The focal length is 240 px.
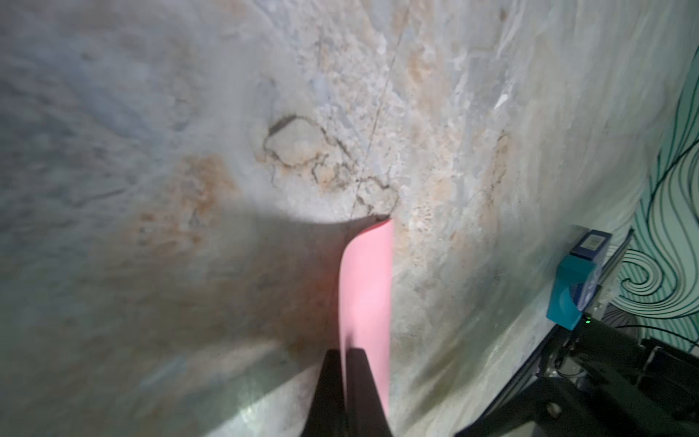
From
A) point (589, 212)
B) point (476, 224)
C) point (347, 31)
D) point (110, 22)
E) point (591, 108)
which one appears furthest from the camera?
point (589, 212)

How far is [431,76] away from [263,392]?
12.6 centimetres

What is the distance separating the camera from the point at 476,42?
0.10 meters

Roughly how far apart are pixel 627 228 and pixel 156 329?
2.421 feet

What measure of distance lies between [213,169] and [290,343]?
0.204ft

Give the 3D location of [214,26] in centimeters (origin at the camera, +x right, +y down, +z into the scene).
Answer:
(-2.9, -4.1, 5.4)

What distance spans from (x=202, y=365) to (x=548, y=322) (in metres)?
0.40

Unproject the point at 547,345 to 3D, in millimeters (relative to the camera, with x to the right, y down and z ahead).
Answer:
(277, 157, 333)

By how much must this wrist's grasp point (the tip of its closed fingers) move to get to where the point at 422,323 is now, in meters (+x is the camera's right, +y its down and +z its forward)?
(0.043, 0.003, 0.043)

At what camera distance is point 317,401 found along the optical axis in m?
0.07

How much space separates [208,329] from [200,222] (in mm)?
31

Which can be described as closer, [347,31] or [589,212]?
[347,31]

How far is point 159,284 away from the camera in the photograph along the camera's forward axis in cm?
6.1

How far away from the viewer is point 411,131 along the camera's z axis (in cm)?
9.5

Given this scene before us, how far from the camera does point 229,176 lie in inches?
2.51

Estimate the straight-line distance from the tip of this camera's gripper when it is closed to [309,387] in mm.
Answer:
21

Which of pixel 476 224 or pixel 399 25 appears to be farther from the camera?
pixel 476 224

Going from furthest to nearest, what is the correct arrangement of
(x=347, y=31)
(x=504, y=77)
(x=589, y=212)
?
1. (x=589, y=212)
2. (x=504, y=77)
3. (x=347, y=31)

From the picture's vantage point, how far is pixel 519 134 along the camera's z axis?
14.1 cm

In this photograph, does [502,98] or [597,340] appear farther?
[597,340]

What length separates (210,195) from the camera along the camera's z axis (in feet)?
0.20

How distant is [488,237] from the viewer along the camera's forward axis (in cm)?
15.4

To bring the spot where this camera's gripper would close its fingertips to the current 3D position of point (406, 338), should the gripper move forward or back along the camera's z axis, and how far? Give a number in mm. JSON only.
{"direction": "forward", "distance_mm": 38}

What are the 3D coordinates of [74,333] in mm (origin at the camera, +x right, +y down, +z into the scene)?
(-61, 23, 55)

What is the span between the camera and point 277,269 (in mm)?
79

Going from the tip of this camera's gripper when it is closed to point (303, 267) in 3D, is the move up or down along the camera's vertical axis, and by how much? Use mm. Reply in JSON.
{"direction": "up", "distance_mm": 36}
